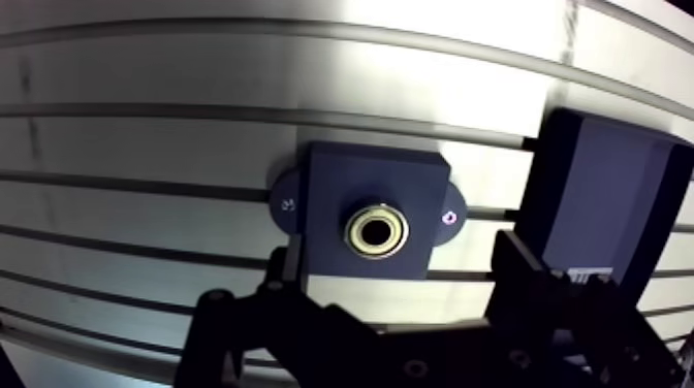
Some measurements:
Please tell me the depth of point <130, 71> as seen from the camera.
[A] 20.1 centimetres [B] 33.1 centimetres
A
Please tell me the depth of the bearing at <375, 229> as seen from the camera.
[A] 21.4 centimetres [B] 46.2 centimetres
A
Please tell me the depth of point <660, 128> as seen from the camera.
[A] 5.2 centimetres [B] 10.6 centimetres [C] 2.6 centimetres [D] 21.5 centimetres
D
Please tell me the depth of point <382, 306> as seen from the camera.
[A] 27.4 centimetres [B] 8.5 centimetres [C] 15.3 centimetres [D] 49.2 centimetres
A
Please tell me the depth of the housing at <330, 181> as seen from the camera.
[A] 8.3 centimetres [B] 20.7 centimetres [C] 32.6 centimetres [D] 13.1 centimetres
B
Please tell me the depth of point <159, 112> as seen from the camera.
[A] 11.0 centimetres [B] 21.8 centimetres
B
